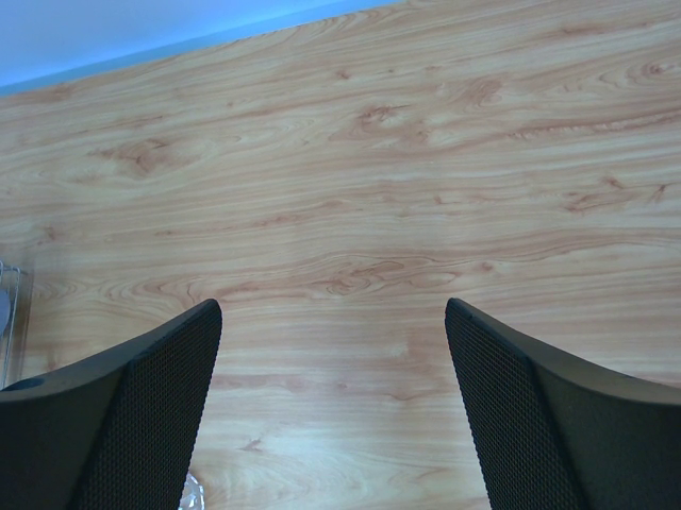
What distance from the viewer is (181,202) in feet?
1.665

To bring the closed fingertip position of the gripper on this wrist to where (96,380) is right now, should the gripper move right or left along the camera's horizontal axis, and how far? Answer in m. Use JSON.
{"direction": "left", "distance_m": 0.043}

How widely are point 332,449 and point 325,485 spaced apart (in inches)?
1.28

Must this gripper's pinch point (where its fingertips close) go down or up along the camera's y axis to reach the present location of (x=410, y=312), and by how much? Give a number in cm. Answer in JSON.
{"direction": "down", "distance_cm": 3.8}

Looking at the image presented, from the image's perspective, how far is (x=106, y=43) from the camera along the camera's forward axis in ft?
1.919

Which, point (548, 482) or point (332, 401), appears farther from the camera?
point (332, 401)

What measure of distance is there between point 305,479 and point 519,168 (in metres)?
0.371

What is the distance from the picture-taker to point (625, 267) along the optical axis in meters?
0.365

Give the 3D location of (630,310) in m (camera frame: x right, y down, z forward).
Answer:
(0.257, 0.050, 0.356)

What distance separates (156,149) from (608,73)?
52.6 centimetres

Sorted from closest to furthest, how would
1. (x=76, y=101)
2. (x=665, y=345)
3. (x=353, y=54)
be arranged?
(x=665, y=345) → (x=353, y=54) → (x=76, y=101)

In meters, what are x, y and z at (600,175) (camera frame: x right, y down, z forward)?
(0.252, -0.074, 0.388)

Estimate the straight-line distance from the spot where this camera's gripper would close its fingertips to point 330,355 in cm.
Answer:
28.0

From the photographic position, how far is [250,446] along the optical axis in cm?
41.5

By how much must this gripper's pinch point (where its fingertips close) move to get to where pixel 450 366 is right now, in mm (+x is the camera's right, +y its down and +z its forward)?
(108, 85, 235)

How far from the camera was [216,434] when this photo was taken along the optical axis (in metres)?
0.427

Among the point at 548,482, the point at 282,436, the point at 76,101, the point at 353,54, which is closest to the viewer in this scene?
the point at 548,482

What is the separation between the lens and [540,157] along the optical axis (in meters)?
0.407

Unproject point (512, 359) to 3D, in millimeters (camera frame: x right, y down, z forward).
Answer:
(40, 24, 93)

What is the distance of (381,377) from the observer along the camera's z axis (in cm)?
39.8

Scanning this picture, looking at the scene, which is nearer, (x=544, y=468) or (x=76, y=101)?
(x=544, y=468)

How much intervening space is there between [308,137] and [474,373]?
1.335ft

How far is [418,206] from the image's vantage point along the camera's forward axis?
1.403 ft

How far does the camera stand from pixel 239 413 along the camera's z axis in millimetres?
426

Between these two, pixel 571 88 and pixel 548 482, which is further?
pixel 571 88

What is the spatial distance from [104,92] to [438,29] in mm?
467

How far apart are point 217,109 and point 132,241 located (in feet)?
0.652
